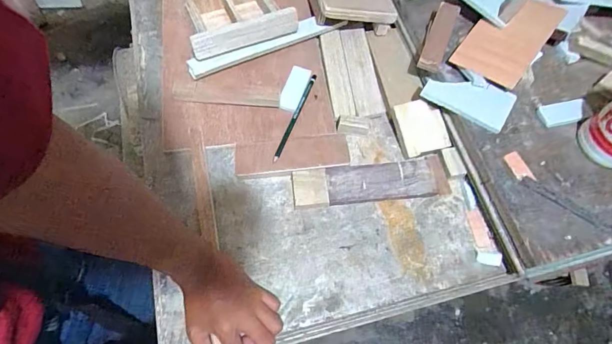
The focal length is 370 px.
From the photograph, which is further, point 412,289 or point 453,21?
point 453,21

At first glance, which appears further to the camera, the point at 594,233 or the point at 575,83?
the point at 575,83

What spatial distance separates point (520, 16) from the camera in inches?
21.16

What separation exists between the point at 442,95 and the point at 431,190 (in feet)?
0.437

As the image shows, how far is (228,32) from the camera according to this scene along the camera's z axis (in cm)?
54.0

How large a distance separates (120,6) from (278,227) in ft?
5.105

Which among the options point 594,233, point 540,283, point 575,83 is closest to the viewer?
point 594,233

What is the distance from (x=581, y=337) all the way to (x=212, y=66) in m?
1.329

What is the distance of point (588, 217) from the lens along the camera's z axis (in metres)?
0.450

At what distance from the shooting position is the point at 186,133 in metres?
0.521

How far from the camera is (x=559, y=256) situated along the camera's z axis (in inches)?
17.16

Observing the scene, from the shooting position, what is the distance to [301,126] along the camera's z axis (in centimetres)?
54.0

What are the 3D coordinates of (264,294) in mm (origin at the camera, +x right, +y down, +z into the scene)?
(-48, 143, 435)

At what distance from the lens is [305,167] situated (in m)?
0.517

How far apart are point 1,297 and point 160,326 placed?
0.539 feet

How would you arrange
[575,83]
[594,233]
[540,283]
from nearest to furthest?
[594,233] < [575,83] < [540,283]

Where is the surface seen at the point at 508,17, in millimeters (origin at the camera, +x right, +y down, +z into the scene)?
(293, -224, 542)

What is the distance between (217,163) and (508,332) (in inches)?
44.16

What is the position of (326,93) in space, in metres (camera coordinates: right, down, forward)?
(0.031, -0.120, 0.572)

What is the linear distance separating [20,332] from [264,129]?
0.355 meters

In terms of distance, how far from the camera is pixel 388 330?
1.170 meters

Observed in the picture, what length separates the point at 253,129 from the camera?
1.761 ft

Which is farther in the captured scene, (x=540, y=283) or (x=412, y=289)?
(x=540, y=283)
